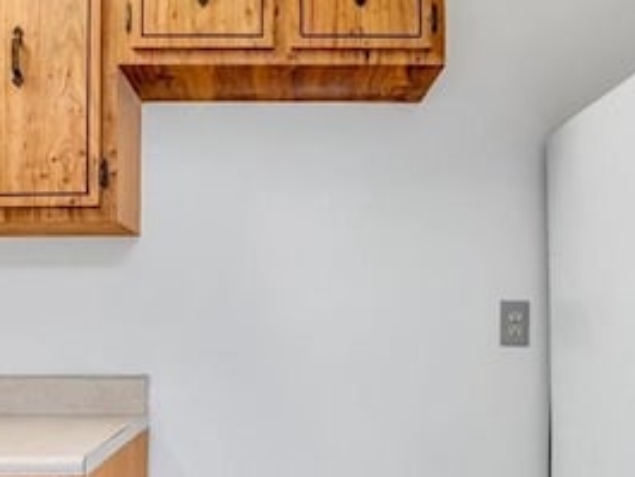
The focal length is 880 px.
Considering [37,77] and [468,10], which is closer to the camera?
[37,77]

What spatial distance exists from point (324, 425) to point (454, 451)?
13.6 inches

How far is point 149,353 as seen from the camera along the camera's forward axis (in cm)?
225

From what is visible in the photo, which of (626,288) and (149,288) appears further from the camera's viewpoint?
(149,288)

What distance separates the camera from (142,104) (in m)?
2.30

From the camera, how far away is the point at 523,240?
2.33m

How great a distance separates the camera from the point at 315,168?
2.32 m

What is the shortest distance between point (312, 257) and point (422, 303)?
31 cm

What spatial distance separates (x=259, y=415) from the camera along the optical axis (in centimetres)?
225

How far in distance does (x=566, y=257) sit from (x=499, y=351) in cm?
31

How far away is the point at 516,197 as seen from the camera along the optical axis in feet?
7.68

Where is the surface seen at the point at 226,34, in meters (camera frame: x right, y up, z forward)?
(-0.20, 0.44, 2.01)

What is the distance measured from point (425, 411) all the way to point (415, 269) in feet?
1.21

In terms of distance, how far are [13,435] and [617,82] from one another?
174 cm

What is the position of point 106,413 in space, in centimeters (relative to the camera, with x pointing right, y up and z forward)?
(-54, -45, 222)

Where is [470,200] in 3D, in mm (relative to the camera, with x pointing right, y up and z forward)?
(398, 94, 2338)

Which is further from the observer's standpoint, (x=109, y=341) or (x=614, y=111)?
(x=109, y=341)

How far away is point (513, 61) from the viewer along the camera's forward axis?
2.39 m

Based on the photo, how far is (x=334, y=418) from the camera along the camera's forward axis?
2.26m

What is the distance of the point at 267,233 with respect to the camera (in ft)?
7.54

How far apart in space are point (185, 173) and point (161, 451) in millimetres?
720
